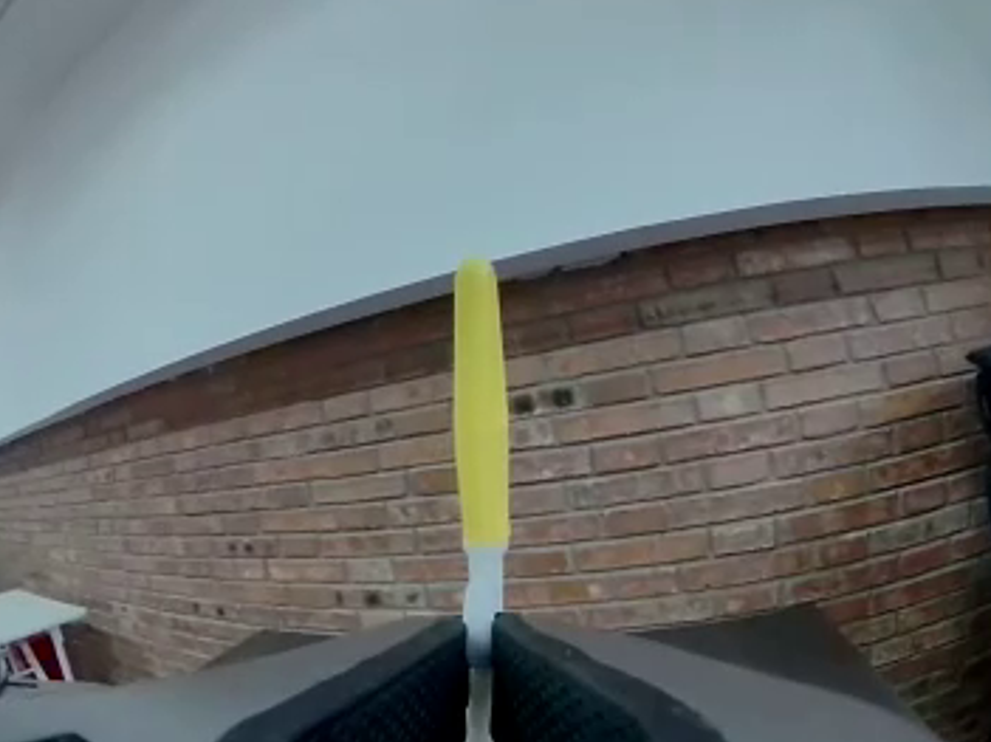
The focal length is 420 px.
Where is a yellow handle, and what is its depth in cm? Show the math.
Location: (481, 413)
Opposite edges: (477, 260), (484, 545)
Apparent span = sqrt((484 - 477)^2 + (545 - 260)^2) = 285 px
Actual span ≈ 8.3 cm
Distance from the camera = focal length * actual span / apparent span = 420 * 8.3 / 285 = 12.2 cm
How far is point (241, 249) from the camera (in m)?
0.76
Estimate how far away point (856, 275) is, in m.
0.61
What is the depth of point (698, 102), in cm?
54.7
